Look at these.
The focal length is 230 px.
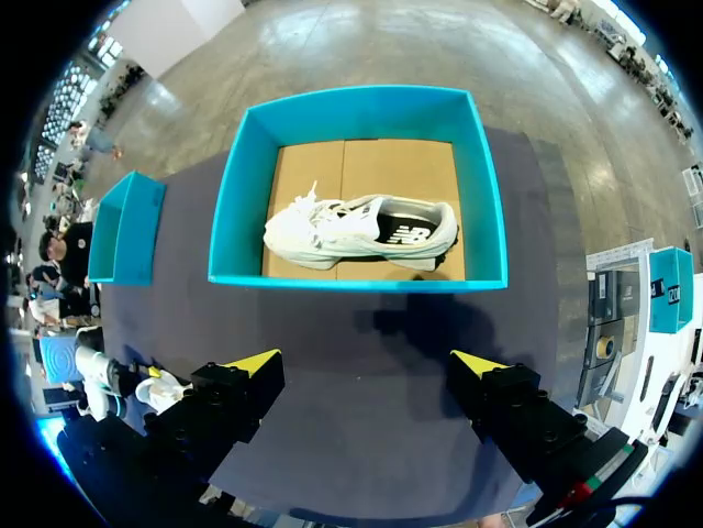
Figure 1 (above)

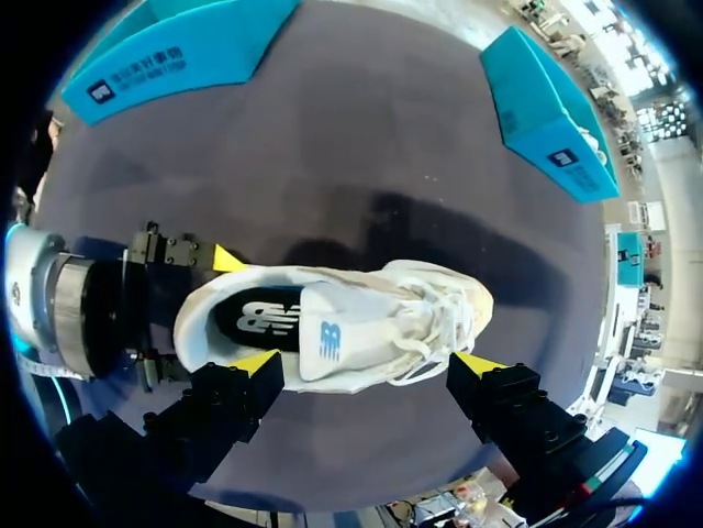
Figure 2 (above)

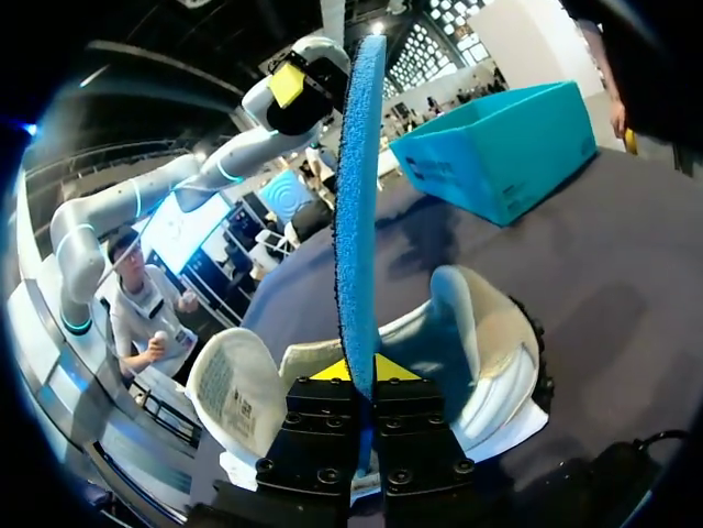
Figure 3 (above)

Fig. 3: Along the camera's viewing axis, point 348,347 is 0.08 m out.
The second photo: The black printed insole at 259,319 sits 0.17 m from the camera.
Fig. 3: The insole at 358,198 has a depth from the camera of 0.06 m.
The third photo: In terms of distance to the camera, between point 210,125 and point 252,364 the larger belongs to point 210,125.
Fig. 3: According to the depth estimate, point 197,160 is 0.48 m from the camera.
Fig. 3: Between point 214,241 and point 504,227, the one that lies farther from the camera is point 214,241.
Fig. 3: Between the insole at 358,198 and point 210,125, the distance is 8.12 m.
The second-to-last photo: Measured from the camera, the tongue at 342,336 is 0.13 m away.
